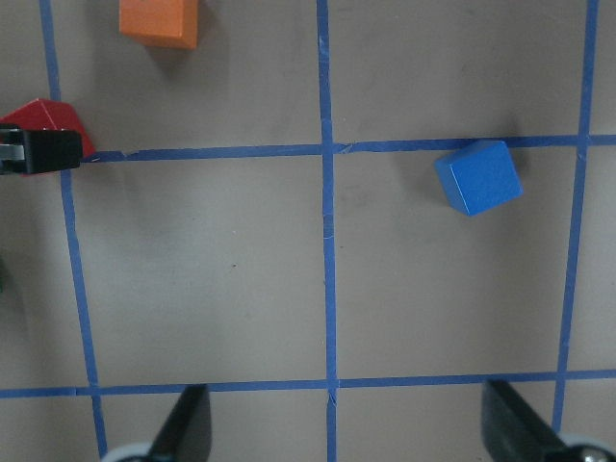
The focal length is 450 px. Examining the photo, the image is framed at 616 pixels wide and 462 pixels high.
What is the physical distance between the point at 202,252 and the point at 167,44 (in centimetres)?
18.9

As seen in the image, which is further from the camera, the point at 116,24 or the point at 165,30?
the point at 116,24

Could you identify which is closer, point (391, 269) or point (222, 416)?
point (391, 269)

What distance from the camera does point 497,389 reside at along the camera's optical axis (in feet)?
0.444

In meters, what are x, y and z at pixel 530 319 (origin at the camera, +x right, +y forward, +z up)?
(0.222, 0.450, -0.089)

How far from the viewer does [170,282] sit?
441 mm

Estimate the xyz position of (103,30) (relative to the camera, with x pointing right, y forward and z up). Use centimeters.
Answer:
(-18.3, 39.5, 17.8)

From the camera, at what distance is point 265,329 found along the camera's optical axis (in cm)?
45.1

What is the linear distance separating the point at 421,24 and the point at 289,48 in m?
0.118

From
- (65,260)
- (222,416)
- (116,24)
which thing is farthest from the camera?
(222,416)

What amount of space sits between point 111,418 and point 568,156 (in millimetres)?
527

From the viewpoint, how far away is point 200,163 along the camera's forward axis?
418 mm

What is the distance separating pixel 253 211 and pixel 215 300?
99 mm

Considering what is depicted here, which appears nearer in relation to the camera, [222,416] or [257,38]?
[257,38]

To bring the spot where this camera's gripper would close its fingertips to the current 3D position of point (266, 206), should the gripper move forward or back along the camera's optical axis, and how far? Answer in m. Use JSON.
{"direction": "forward", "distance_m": 0.266}

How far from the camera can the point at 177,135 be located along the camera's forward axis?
413 millimetres

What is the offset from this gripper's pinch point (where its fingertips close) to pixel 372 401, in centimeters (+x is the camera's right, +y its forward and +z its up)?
(5.4, 30.7, -12.1)

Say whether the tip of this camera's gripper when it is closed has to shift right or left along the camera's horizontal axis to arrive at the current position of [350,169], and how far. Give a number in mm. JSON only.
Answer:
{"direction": "right", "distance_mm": 26}

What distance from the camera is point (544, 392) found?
0.466 metres

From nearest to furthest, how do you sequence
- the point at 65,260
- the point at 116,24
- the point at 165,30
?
the point at 165,30
the point at 116,24
the point at 65,260

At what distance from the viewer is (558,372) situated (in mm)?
461

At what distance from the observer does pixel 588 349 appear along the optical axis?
457 mm

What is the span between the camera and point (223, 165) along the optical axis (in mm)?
418

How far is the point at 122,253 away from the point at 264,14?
0.258m

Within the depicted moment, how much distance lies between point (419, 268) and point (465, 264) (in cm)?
4.5

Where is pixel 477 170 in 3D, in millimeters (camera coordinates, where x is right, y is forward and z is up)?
(138, 368, 50)

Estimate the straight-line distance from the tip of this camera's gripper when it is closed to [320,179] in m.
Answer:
0.282
